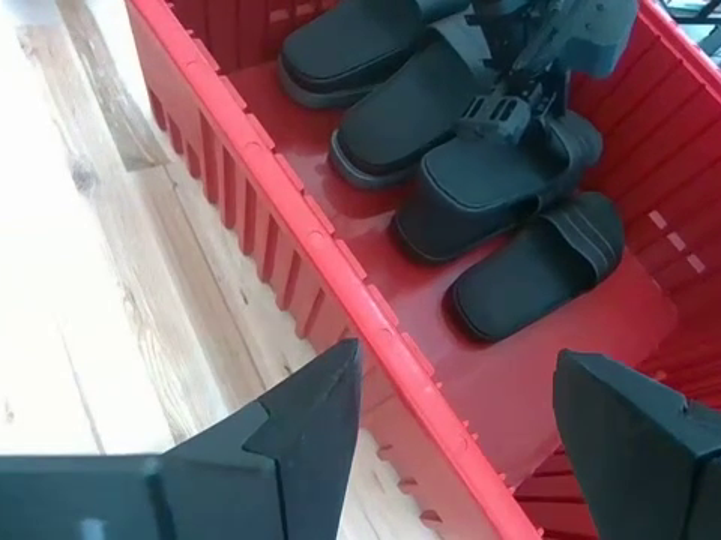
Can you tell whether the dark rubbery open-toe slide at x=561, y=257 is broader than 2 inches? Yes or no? Yes
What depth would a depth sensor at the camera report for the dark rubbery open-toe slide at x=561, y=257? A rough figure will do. Around 20 inches
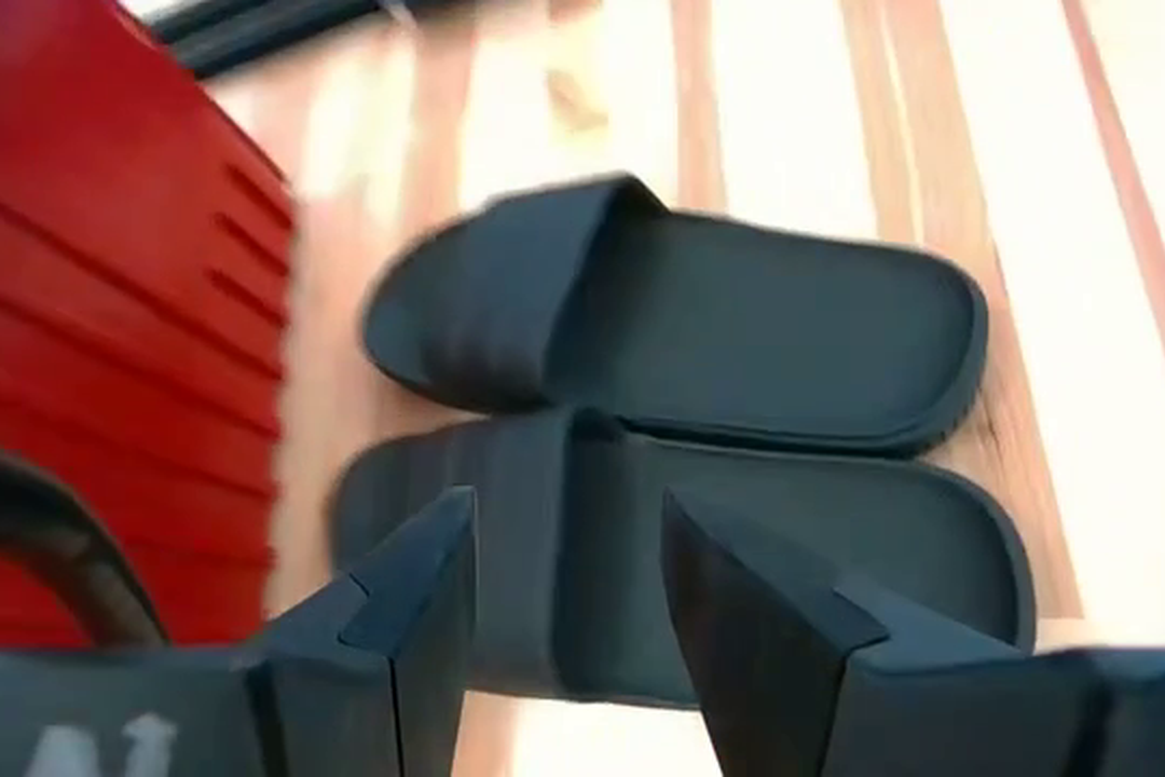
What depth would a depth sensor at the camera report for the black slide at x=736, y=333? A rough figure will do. Around 10 inches
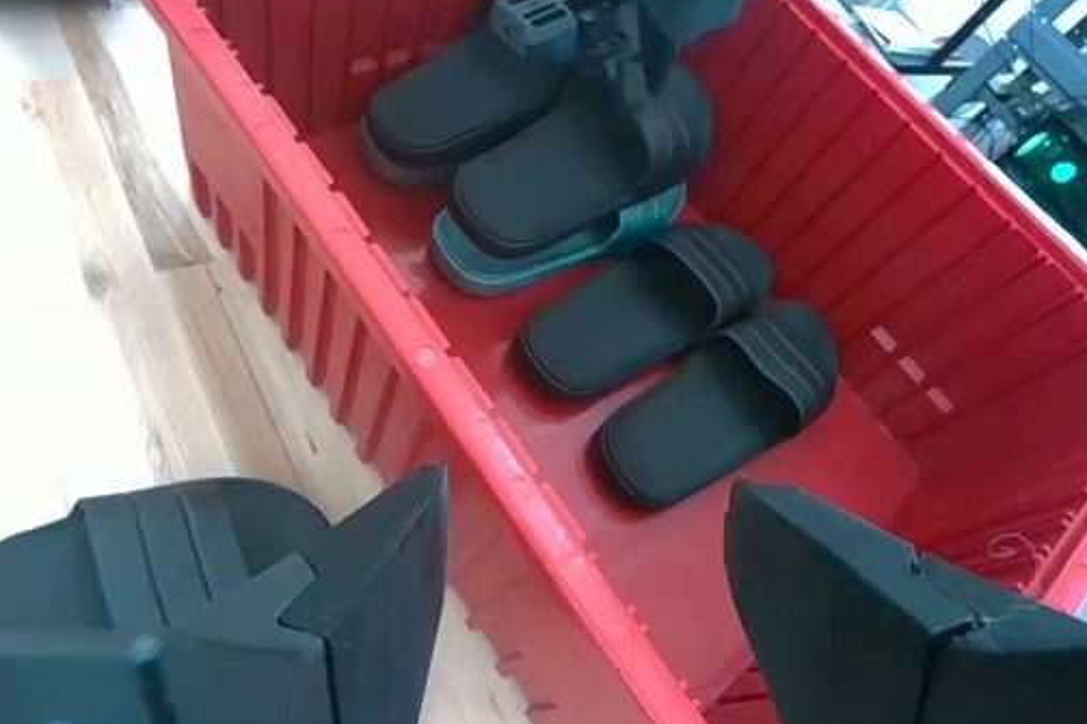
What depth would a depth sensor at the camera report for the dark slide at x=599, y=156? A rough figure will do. Around 21 inches
